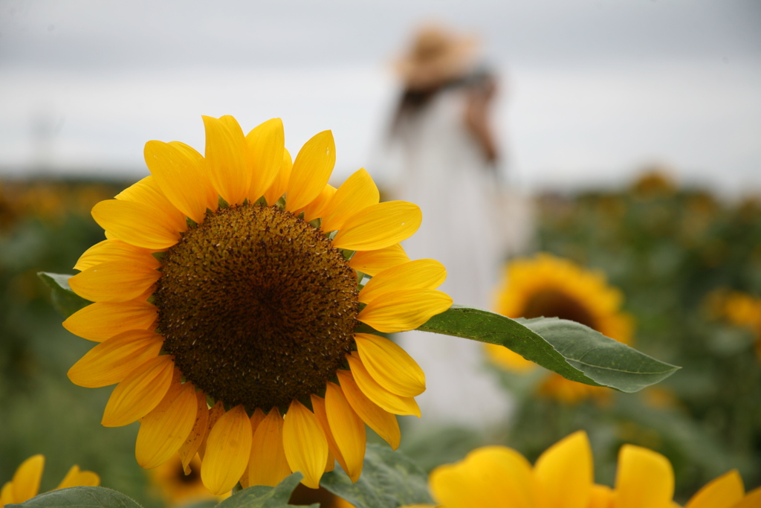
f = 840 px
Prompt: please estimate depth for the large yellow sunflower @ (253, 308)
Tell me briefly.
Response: 51.1 centimeters.

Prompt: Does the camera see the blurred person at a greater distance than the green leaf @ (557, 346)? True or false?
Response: true

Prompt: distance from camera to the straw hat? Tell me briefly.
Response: Its depth is about 296.2 centimeters.

